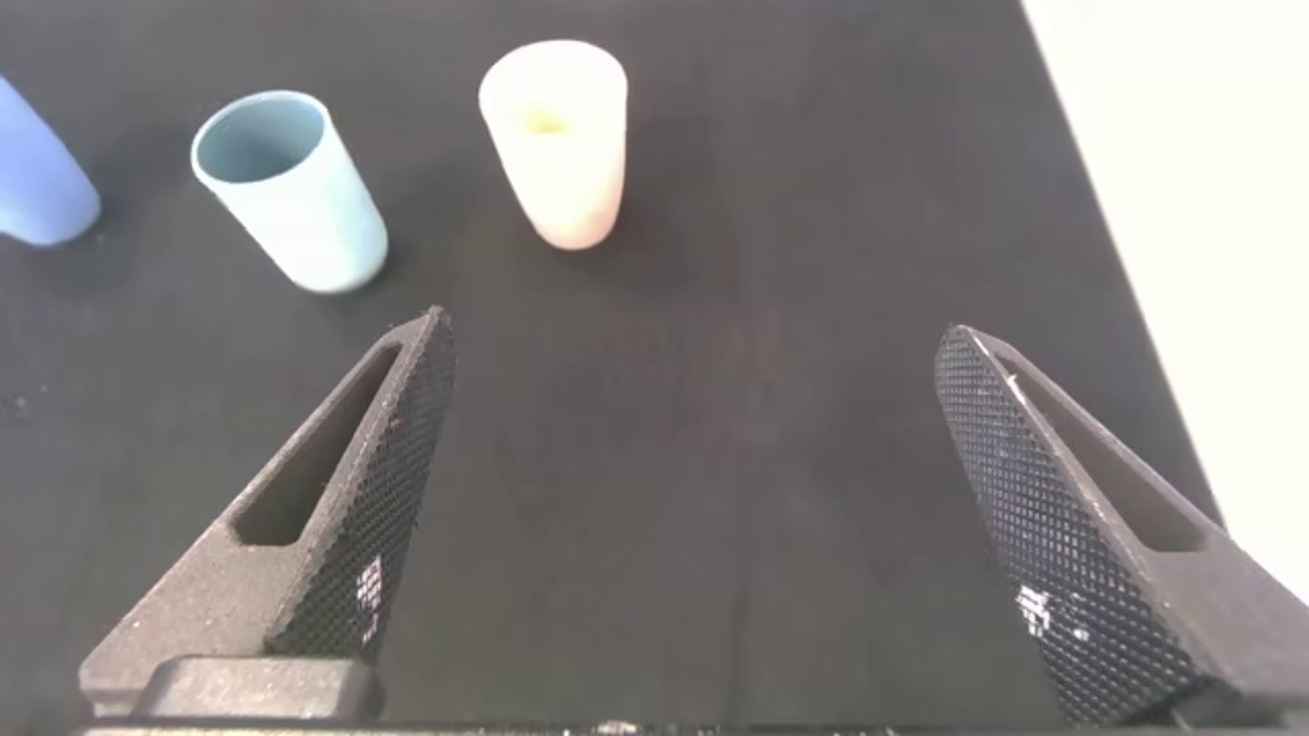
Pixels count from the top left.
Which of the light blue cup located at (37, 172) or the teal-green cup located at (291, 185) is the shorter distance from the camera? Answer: The teal-green cup.
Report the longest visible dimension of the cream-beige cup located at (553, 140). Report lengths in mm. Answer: 116 mm.
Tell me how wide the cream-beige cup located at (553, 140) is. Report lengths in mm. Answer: 71 mm.
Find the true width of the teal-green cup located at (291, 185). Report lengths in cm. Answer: 7.0 cm.
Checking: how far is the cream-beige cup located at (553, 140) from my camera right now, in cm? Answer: 33.9 cm.
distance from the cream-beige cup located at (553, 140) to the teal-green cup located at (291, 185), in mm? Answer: 136 mm.
